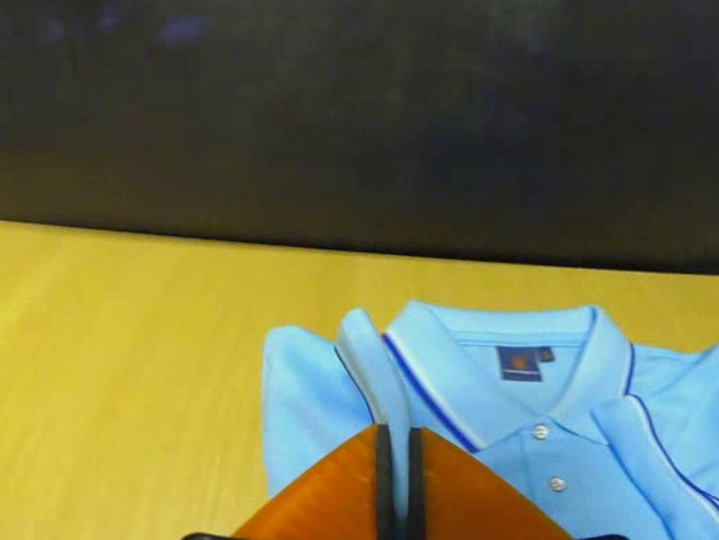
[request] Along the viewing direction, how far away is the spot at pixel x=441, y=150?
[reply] 27.1 centimetres, roughly.
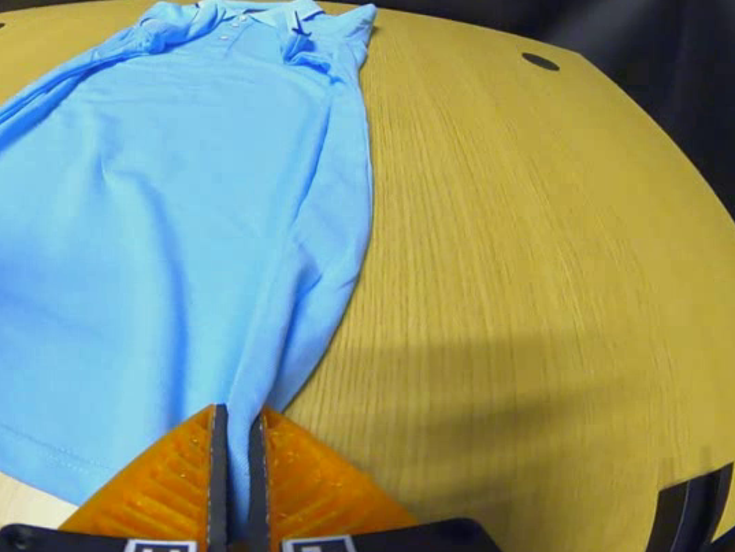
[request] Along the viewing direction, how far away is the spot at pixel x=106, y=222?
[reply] 18.7 centimetres, roughly.
